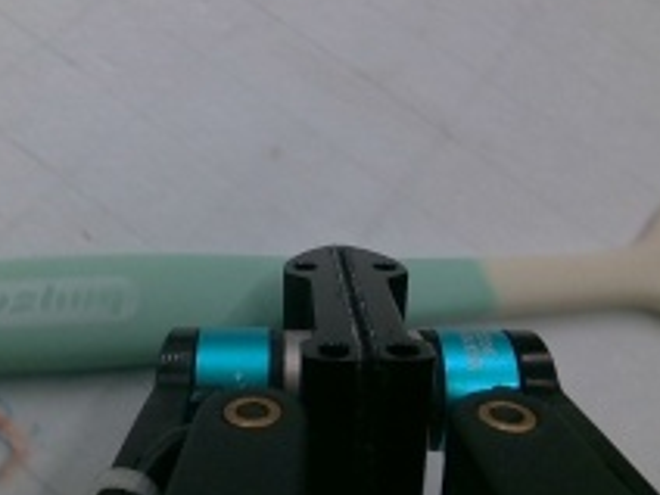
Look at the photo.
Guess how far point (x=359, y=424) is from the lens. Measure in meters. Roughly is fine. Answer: 0.08 meters.
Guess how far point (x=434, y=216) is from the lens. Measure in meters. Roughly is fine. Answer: 0.13 meters.
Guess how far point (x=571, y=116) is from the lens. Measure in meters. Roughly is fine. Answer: 0.16 meters.
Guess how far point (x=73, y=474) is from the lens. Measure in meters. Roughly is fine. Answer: 0.09 meters.
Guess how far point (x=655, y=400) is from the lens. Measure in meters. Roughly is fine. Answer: 0.13 meters.
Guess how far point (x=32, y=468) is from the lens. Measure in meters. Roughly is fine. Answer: 0.09 meters.
